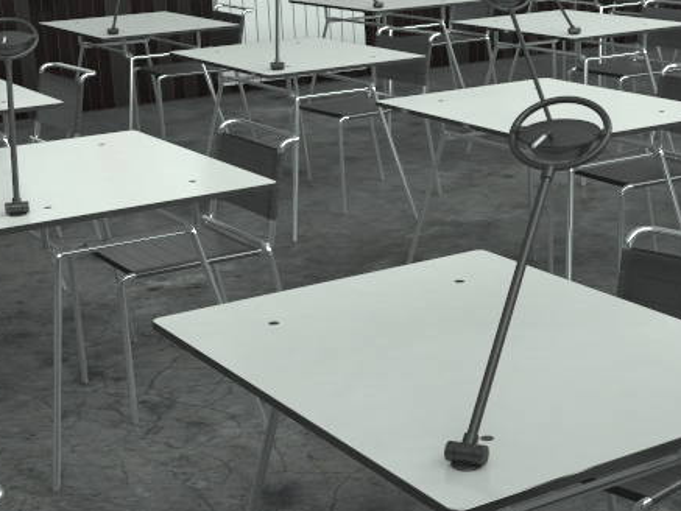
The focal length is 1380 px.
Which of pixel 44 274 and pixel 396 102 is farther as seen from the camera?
pixel 44 274

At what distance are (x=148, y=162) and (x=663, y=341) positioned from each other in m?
1.81

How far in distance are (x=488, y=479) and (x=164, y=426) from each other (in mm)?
2010

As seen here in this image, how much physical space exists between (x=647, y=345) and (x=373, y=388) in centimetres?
45

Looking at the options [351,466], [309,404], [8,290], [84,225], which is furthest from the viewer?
[84,225]

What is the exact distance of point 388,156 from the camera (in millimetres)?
6709

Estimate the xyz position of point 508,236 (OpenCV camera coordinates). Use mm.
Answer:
(639, -74, 5222)

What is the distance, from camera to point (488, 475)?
172cm

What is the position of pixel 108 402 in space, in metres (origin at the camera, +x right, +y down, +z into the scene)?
(-0.63, 0.40, 3.78)

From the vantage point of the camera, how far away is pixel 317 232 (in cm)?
539

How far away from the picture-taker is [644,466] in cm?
199

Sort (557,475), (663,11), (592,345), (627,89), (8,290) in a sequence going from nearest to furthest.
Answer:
(557,475)
(592,345)
(8,290)
(663,11)
(627,89)

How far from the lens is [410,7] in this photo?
717cm

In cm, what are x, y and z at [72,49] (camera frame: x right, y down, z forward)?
(-157, -121, 815)

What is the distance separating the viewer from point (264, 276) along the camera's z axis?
485 cm

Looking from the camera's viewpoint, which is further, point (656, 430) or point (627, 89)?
point (627, 89)

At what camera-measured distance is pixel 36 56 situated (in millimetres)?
8043

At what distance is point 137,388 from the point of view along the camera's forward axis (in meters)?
3.87

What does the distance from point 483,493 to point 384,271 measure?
3.09 feet

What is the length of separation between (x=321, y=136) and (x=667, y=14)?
189 centimetres

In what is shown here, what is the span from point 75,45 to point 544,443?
676cm

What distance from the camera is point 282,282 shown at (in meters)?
4.77

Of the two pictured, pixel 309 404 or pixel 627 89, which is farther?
pixel 627 89
